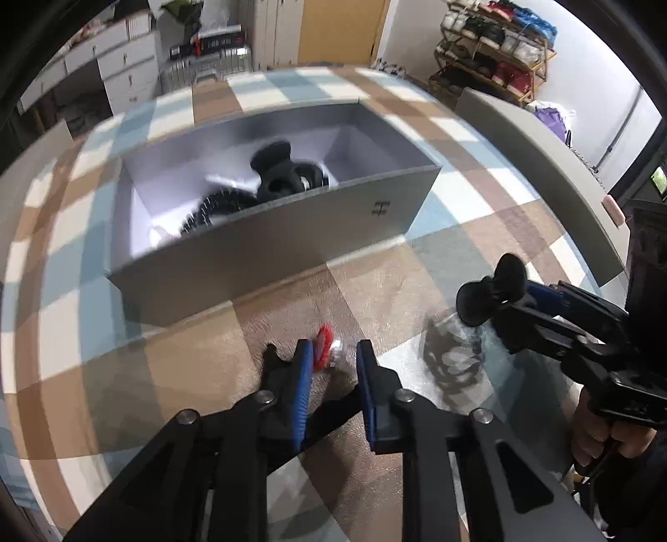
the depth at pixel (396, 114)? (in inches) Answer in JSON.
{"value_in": 11.5}
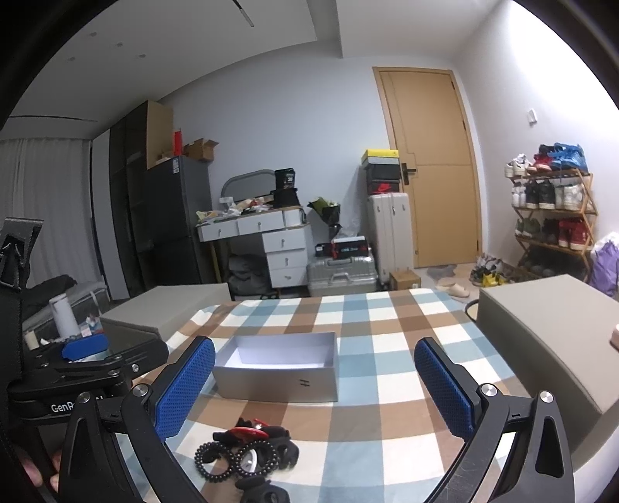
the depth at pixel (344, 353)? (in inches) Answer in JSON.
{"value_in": 16.2}
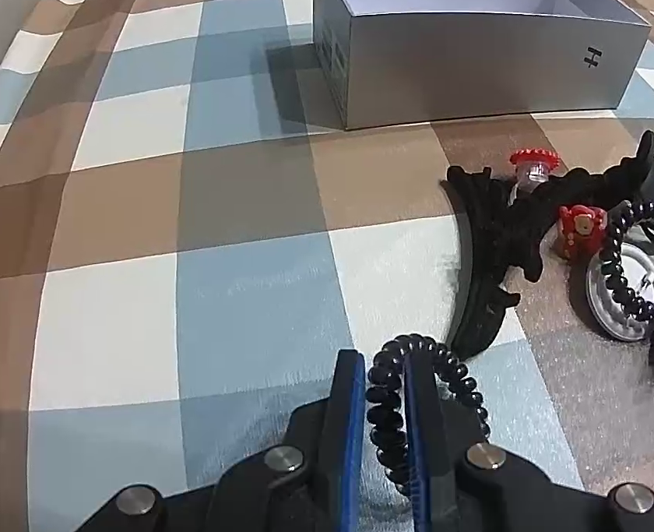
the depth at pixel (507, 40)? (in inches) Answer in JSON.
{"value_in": 8.0}
